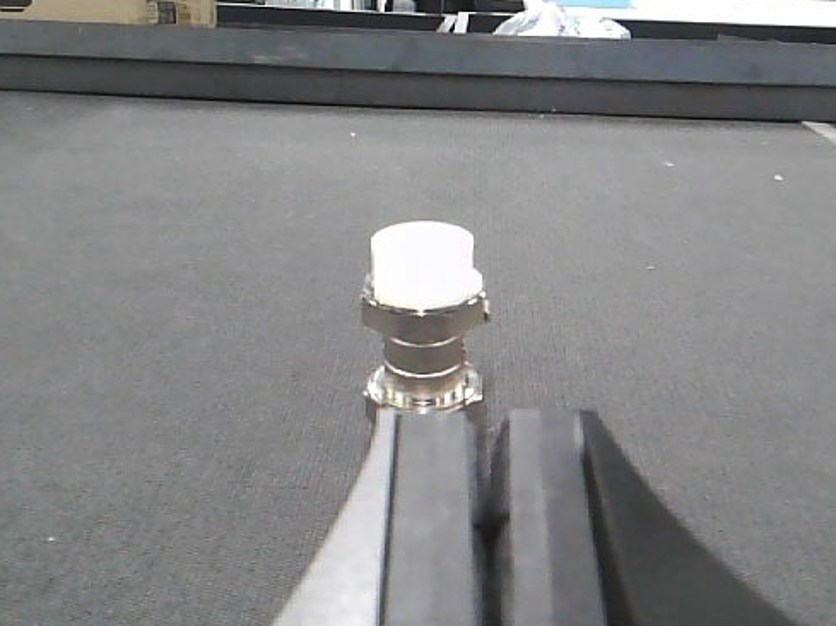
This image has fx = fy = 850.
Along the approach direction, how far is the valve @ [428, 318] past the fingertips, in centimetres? 19.6 centimetres along the approach axis.
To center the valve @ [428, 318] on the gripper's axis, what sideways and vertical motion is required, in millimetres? It's 20 millimetres left and 74 millimetres down.
